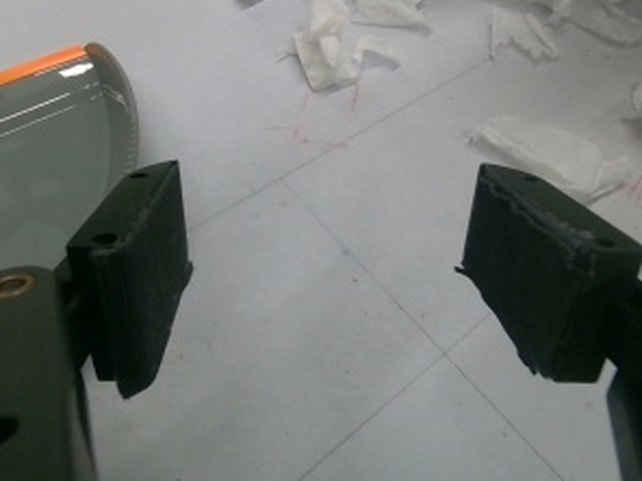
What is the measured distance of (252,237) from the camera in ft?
0.589

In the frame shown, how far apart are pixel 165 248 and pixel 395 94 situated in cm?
16.4

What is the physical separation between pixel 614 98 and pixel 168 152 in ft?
0.701

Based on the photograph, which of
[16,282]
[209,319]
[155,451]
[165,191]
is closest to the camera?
[16,282]

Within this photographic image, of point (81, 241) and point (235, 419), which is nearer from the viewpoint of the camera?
point (81, 241)

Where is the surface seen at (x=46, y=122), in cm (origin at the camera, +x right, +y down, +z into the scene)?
(-11.9, -5.1, 19.7)

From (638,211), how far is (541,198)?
0.138m

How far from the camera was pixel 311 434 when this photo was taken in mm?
144

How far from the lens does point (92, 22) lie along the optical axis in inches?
9.39

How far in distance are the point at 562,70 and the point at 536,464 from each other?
7.55 inches

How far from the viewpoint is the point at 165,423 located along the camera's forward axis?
0.466 ft

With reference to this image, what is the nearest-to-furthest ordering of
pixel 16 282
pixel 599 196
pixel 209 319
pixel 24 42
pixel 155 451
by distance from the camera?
pixel 16 282 < pixel 155 451 < pixel 209 319 < pixel 599 196 < pixel 24 42

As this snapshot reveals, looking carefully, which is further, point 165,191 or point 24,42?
point 24,42

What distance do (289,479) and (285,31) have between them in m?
0.210

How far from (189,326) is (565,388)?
12.7cm

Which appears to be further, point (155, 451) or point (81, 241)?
point (155, 451)

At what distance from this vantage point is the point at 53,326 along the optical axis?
0.215 ft

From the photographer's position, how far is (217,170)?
19.5 cm

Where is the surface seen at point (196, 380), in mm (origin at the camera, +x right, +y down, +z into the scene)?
(-40, 45, 150)

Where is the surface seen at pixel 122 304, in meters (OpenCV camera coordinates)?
(-0.033, 0.011, 0.076)

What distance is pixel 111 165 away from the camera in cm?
18.8

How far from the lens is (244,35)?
241 mm

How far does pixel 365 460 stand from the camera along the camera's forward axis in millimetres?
142
